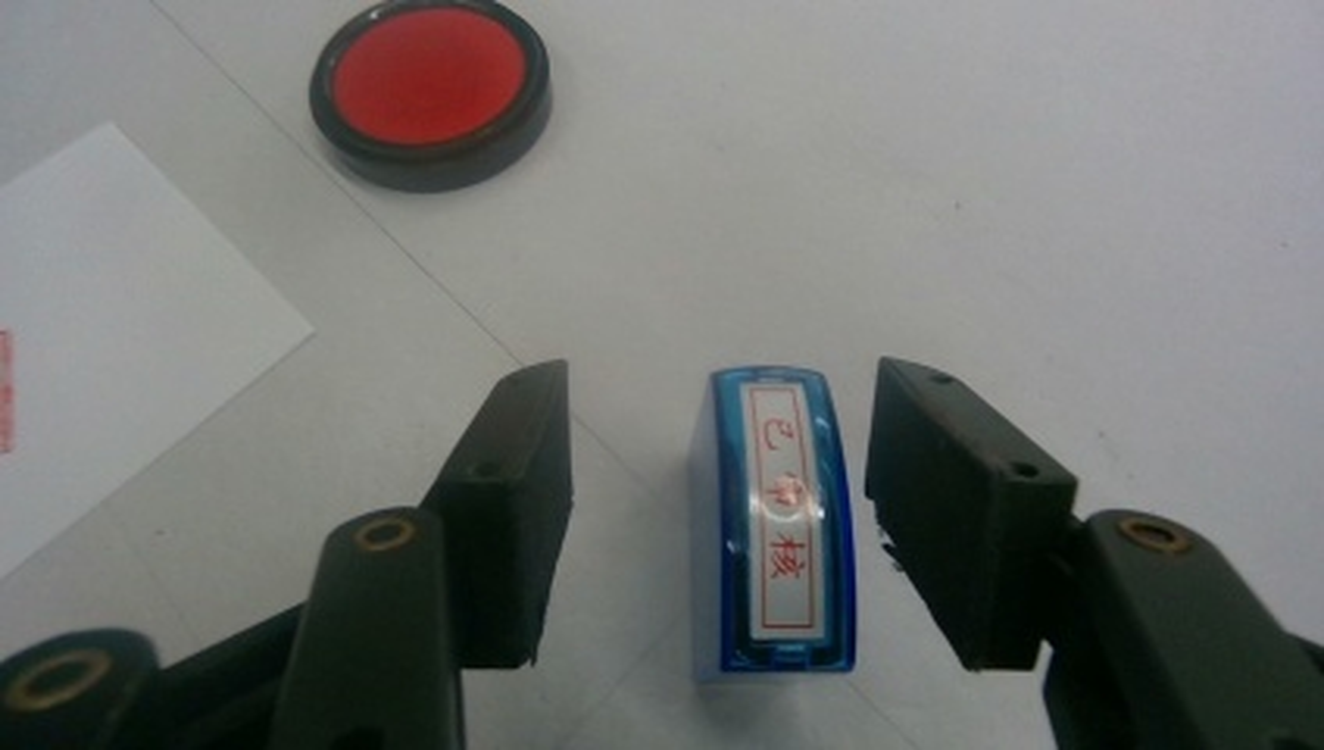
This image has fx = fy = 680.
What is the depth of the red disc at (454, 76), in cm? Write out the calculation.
Physical size ≈ 5.4 cm
Endpoints: (335, 76), (523, 76)
Size in the image = 523 - 335 = 188 px
Distance = focal length × physical size / size in the image = 680 × 5.4 / 188 = 19.5 cm
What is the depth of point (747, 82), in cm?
21.0
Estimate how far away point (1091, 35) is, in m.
0.219
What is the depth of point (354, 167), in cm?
18.9
